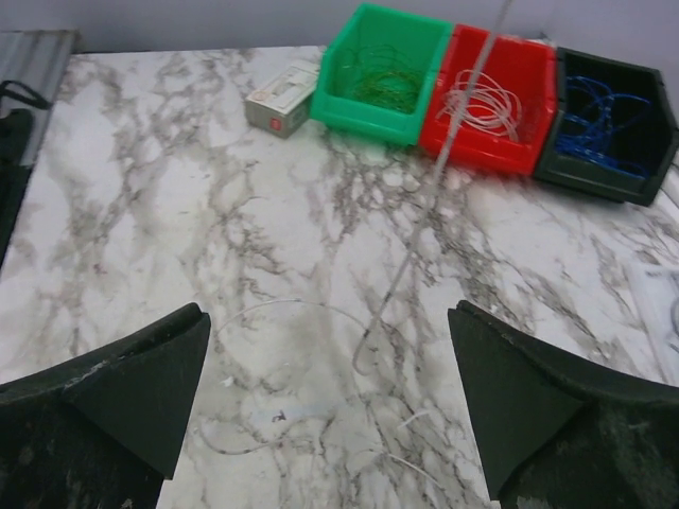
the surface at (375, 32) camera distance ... 524 millimetres.
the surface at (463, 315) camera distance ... 132 millimetres.
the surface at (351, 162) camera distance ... 455 millimetres.
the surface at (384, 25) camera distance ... 519 millimetres.
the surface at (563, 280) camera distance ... 379 millimetres.
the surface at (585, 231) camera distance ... 420 millimetres.
